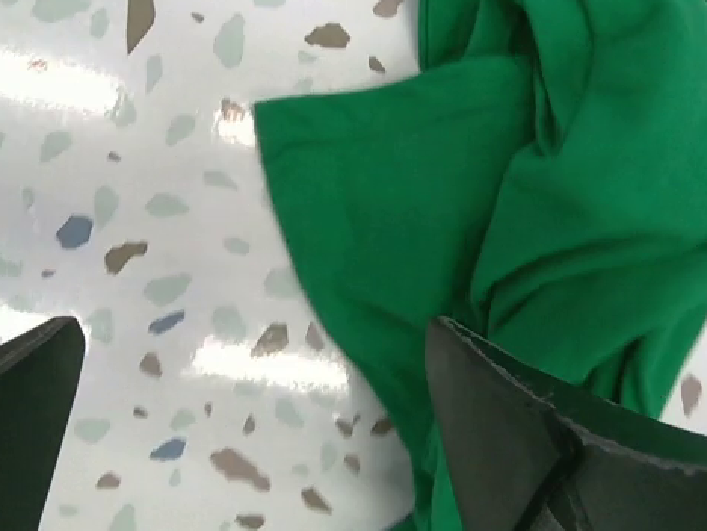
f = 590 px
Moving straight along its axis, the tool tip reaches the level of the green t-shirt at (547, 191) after 6.4 centimeters.
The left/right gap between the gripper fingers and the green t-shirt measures 10.0 centimeters right.
